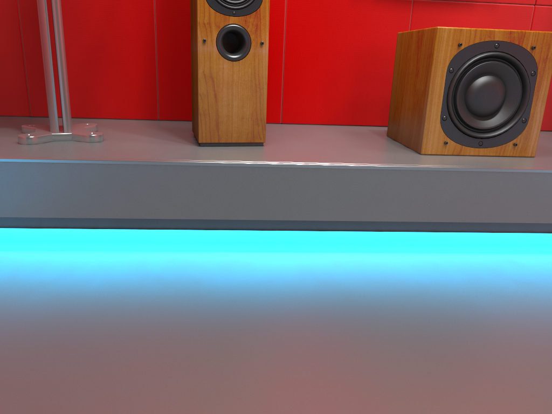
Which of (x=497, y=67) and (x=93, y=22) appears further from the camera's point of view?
(x=93, y=22)

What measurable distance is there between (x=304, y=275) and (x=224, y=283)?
7.8 inches

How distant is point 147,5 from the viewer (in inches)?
71.2

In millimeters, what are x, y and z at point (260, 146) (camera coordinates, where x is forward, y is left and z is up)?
(1458, 48, 183)

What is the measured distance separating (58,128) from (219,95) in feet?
1.62

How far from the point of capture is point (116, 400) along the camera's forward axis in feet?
2.41

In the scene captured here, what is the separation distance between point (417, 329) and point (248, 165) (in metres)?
0.56

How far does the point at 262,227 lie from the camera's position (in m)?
1.48

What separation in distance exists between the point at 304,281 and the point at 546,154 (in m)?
0.93

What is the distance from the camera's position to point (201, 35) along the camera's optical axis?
1.33 metres

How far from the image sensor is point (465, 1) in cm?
189

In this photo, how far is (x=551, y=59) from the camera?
137 centimetres

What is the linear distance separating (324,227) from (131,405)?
0.89 m

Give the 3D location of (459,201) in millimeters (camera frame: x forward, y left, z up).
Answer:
(1290, -495, 15)

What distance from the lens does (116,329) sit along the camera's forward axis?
92 cm

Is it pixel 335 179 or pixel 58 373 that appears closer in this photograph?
pixel 58 373

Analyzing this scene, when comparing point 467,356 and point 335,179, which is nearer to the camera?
point 467,356

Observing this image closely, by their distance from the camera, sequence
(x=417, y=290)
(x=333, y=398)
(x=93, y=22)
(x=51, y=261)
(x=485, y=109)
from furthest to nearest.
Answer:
(x=93, y=22), (x=485, y=109), (x=51, y=261), (x=417, y=290), (x=333, y=398)

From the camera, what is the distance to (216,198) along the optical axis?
1237 millimetres

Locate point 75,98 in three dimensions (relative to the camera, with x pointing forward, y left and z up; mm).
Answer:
(1890, 794, 429)

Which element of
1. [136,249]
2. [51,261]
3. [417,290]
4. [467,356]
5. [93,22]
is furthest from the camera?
[93,22]

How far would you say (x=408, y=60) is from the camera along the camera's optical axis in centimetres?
154

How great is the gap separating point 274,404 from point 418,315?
0.42 m
